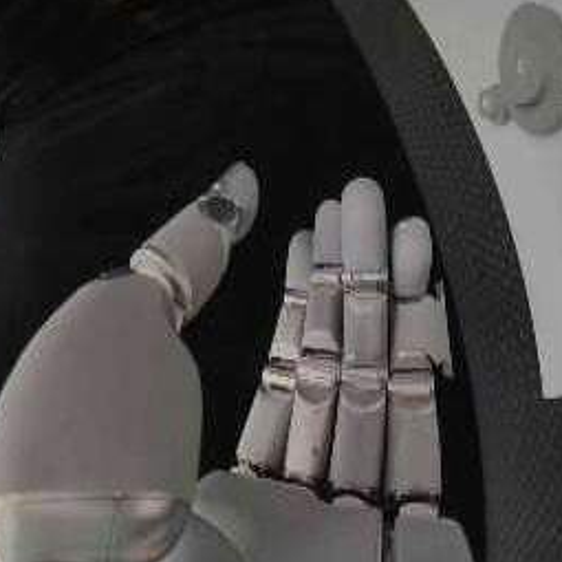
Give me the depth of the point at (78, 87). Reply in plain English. Relative to the camera, the point at (78, 87) sits at a depth of 1105 millimetres.
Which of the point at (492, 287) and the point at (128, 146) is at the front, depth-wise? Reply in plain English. Between the point at (492, 287) and the point at (128, 146), the one closer to the camera is the point at (492, 287).
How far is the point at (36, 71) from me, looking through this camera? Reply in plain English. The distance from the camera to the point at (36, 71) is 1058 millimetres.
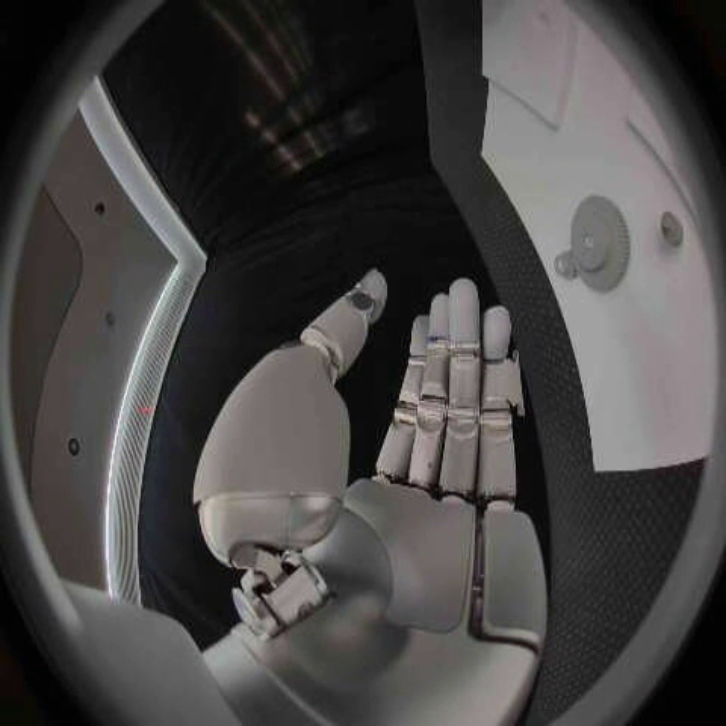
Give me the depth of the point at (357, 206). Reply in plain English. Relative to the camera, the point at (357, 206) sits at a depth of 1011 millimetres.
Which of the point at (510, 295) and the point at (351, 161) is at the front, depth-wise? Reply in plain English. Between the point at (510, 295) and the point at (351, 161), the one closer to the camera is the point at (510, 295).
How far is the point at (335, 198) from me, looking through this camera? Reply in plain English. The distance from the camera to the point at (335, 198) is 1097 millimetres.
